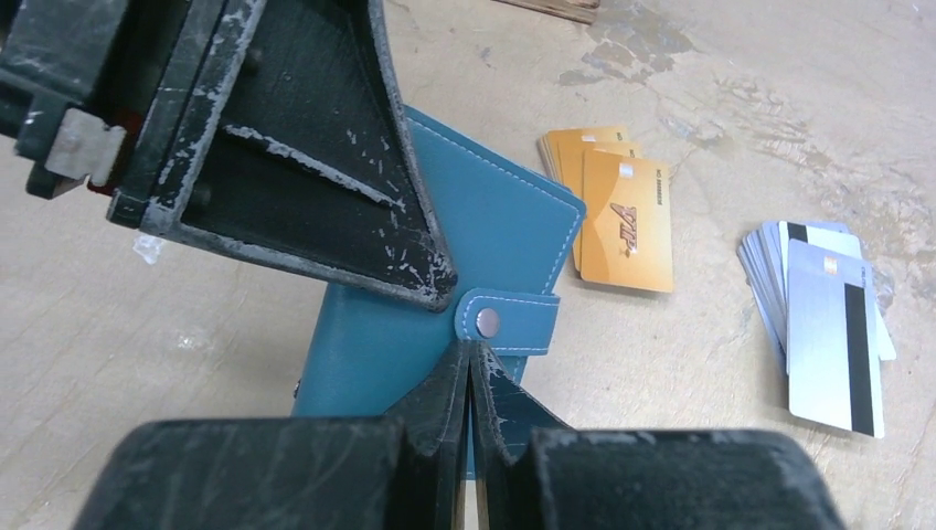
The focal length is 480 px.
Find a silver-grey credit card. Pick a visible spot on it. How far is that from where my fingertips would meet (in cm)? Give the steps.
Where the fingertips would meet: at (470, 356), depth ≈ 14.8 cm
Silver-grey credit card: at (830, 292), depth ≈ 27.6 cm
Forward = object depth - fingertip depth = 27.6 - 14.8 = 12.8 cm
Right of the fingertips ≈ 20.8 cm
Down from the fingertips ≈ -1.4 cm
Straight-line distance = √(forward² + right² + down²) = √(12.8² + 20.8² + (-1.4)²) = 24.5 cm
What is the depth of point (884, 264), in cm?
31.0
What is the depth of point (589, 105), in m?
0.320
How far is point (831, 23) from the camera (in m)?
0.384
